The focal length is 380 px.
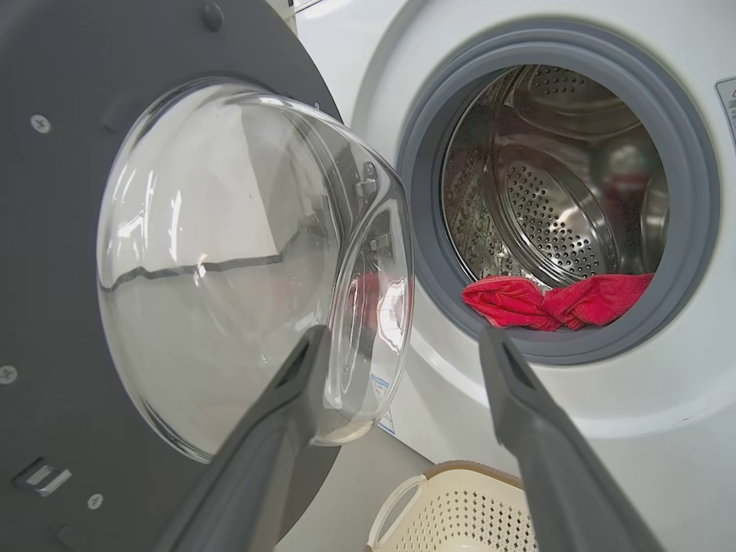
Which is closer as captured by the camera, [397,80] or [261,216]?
[261,216]

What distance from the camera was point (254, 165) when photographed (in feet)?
0.745

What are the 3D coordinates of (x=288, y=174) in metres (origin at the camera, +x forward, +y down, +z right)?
(0.239, -0.064, -0.050)

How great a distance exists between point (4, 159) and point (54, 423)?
0.108 metres

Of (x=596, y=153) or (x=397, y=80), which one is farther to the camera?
(x=596, y=153)

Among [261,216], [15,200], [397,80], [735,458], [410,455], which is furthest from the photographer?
[410,455]

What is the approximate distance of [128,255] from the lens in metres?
0.184

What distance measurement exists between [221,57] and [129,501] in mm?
258

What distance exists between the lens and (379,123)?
44.7cm

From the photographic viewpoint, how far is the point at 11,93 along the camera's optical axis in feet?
0.483

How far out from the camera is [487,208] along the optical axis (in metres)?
0.691

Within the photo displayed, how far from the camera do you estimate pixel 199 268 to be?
20.4 cm

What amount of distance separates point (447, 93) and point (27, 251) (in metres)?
0.346

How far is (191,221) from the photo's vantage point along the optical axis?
0.662ft

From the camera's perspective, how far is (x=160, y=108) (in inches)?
8.04

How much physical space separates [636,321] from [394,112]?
32.4 cm

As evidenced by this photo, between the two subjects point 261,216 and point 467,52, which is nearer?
point 261,216

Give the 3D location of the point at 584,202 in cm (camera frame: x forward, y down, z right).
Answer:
(62.8, -12.8, 37.5)

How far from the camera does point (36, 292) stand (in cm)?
15.6

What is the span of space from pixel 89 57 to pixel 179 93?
0.154 ft

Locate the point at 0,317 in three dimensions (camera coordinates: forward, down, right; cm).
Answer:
(14.5, 1.5, -13.9)

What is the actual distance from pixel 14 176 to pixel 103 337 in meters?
0.076

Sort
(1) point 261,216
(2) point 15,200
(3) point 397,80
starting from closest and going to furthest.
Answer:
(2) point 15,200 < (1) point 261,216 < (3) point 397,80
